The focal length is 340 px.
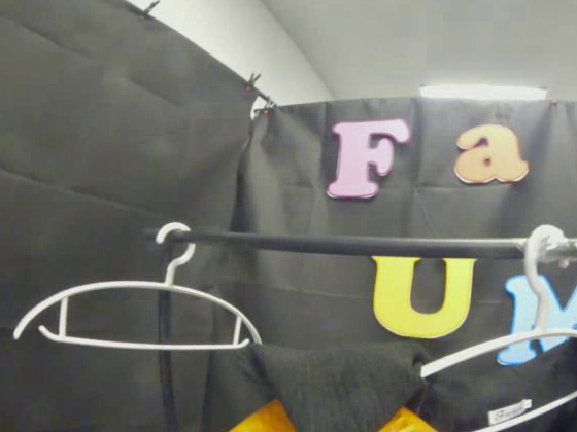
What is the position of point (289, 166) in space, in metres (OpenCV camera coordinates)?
(0.000, -0.207, 1.191)

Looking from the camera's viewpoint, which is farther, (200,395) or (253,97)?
(253,97)

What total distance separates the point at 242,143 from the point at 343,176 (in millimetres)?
455

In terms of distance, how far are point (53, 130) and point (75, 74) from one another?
0.206 m

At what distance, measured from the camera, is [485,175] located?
0.883m

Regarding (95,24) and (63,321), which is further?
(95,24)

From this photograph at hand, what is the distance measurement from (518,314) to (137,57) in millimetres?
1425

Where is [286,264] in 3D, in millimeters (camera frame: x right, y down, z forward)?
(-7, 177, 1038)

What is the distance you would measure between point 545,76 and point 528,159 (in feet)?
6.075

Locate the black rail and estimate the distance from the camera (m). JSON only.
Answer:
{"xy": [471, 244], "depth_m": 0.236}

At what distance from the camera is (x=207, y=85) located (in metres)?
1.154

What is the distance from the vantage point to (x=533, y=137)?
2.677 ft

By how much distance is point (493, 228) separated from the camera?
818 mm

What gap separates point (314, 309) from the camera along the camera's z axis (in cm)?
95.4

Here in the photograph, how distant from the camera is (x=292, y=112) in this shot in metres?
1.254

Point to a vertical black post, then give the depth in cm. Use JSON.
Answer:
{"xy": [166, 355], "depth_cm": 43.8}

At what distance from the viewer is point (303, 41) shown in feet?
7.387

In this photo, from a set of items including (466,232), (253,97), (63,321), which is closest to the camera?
(63,321)

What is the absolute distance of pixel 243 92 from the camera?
1.326m

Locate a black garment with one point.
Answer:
[338,386]

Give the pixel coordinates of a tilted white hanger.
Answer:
(544, 353)
